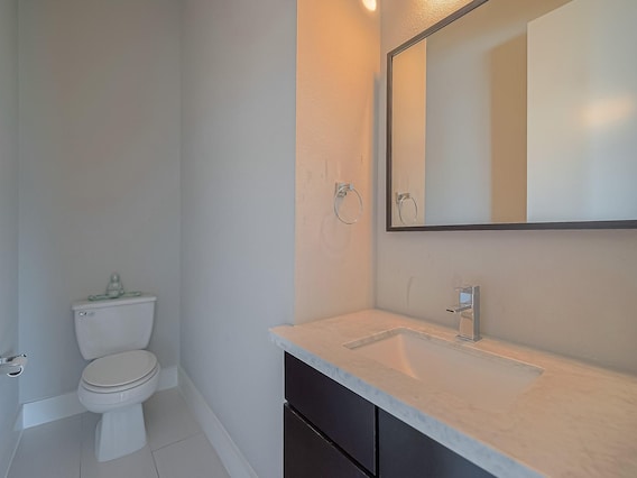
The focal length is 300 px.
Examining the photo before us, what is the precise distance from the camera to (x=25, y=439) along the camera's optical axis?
1.64m

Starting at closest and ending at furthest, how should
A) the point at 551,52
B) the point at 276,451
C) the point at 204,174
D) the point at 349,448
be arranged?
the point at 349,448, the point at 551,52, the point at 276,451, the point at 204,174

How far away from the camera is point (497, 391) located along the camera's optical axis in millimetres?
820

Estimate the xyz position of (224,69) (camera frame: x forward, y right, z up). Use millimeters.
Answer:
(1556, -505, 908)

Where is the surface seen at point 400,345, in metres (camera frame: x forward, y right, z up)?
(1.04, 0.28, -0.36)

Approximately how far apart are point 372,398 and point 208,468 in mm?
1388

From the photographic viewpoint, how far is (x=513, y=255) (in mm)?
950

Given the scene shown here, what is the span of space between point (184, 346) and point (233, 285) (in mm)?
1074

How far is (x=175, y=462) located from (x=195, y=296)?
3.01 ft

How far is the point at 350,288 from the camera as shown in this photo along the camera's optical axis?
1.27 m

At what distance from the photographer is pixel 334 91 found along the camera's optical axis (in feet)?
3.88

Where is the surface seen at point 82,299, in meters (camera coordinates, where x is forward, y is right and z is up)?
(1.91, -1.60, -0.41)

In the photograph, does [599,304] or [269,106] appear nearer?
[599,304]

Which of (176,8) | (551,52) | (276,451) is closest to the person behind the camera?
(551,52)

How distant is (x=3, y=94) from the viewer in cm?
144

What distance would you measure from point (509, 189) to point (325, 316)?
0.77 meters

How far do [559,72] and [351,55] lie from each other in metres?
0.71

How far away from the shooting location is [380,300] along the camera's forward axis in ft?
4.42

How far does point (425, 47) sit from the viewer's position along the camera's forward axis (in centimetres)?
118

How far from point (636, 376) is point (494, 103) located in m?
0.83

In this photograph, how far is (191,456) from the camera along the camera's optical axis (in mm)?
1583

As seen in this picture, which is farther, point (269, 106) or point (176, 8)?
point (176, 8)

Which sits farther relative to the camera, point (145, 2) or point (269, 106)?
point (145, 2)
